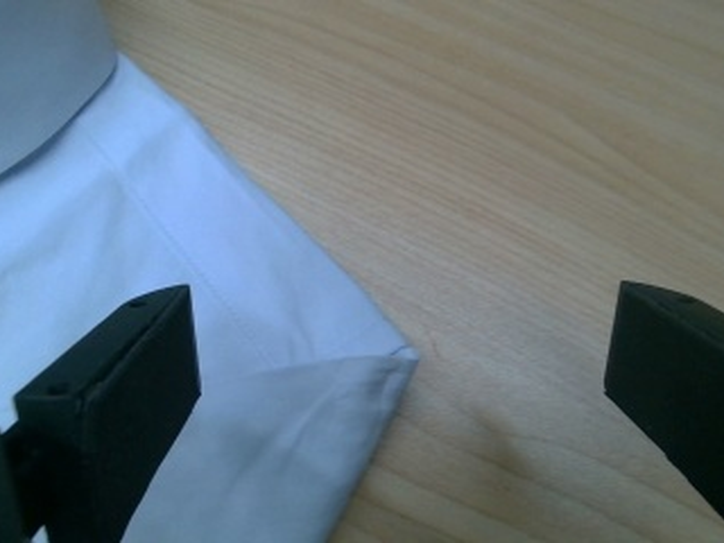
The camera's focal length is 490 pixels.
Prompt: Verify: pixel 627,243 has smaller depth from the camera than pixel 399,521. Format: JSON
Response: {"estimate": false}

Prompt: So how far away from us is pixel 14,333 in this picture? (in centimeters) Roughly is fine. Format: JSON
Response: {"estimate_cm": 12}

Prompt: Measured from the camera, is pixel 96,44 farther than pixel 641,381? Format: JSON
Response: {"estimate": true}

Prompt: Where along the depth axis is pixel 306,492, counting from the camera? (in centimeters) Roughly is fine. Format: JSON
Response: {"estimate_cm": 11}

Prompt: Estimate the camera's range to pixel 35,134. (in centimeters) Roughly is fine. Format: JSON
Response: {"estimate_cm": 14}

